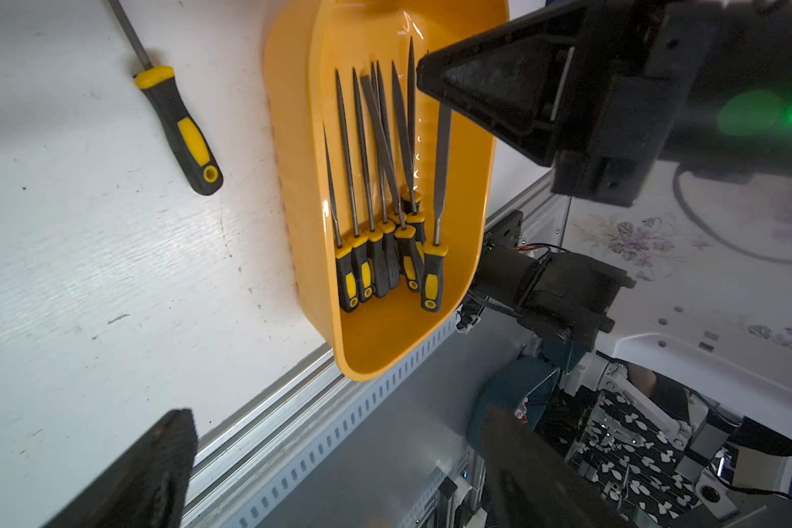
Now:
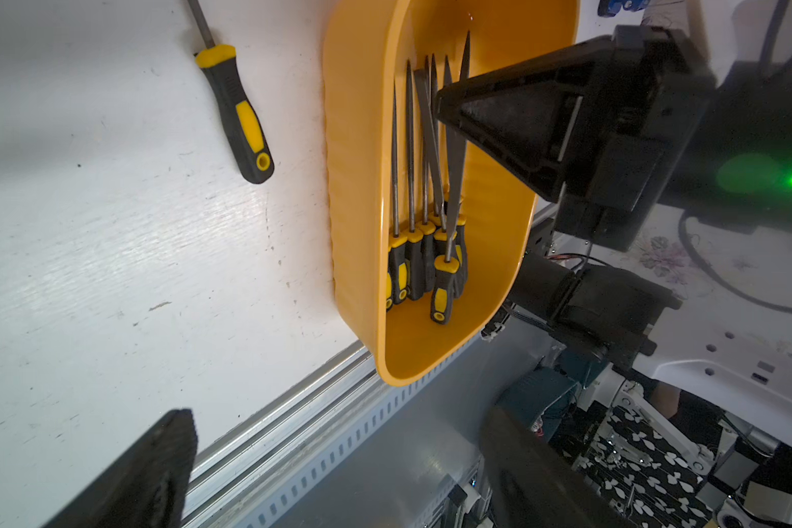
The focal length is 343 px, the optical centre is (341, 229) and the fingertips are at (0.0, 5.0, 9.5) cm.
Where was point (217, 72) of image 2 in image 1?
[156, 92]
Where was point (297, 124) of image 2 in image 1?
[246, 135]
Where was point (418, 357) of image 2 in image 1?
[382, 352]
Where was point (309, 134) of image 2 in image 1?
[259, 145]
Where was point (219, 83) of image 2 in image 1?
[160, 103]
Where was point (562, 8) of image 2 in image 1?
[494, 13]
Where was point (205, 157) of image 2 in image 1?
[154, 173]
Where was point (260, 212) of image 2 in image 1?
[215, 222]
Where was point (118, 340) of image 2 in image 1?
[77, 354]
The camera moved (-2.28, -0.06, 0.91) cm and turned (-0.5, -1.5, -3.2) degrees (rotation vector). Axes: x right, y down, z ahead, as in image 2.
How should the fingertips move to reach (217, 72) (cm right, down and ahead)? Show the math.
Match in image 1: (156, 92)
Lens distortion: small
Without the rotation = (156, 92) rotated by (0.5, 1.5, 3.2) degrees = (175, 81)
Parallax in x = 175 - 217 = -42 px
Pixels from centre = 175 - 341 = -166 px
Depth = (focal length · move right - pixels from centre · move ahead) / parallax = (343 · (-2.28) - (-166) · 0.91) / (-42) = (-782.04 - (-151.06)) / (-42) = -630.98 / (-42) = 15.0 cm
Right of the camera ≈ -5.4 cm
Down from the camera ≈ -6.4 cm
Offset = (right, down, depth) - fingertips = (-5.4, -6.4, 15.0) - (0.0, 5.0, 9.5) = (-5.4, -11.4, 5.5) cm
Would the fingertips close on that exact spot? no
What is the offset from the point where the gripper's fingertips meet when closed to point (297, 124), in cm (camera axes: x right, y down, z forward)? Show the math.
Match in image 1: (246, 135)
Lens distortion: small
Without the rotation = (246, 135) rotated by (0.5, 1.5, 3.2) degrees = (261, 128)
Parallax in x = 261 - 297 = -36 px
Pixels from centre = 261 - 341 = -80 px
Depth = (focal length · move right - pixels from centre · move ahead) / parallax = (343 · (-2.28) - (-80) · 0.91) / (-36) = (-782.04 - (-72.8)) / (-36) = -709.24 / (-36) = 19.7 cm
Right of the camera ≈ -2.5 cm
Down from the camera ≈ -5.7 cm
Offset = (right, down, depth) - fingertips = (-2.5, -5.7, 19.7) - (0.0, 5.0, 9.5) = (-2.5, -10.7, 10.2) cm
Would the fingertips close on that exact spot? no
